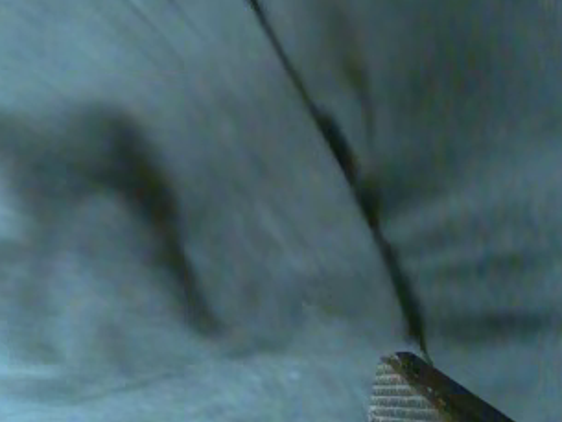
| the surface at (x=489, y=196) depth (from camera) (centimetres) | 13.8 |
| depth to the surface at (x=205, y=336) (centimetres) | 16.2 |
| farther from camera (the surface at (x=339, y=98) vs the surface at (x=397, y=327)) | surface at (x=397, y=327) |
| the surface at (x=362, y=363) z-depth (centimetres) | 16.0 |
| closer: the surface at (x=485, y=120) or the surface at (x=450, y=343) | surface at (x=485, y=120) |
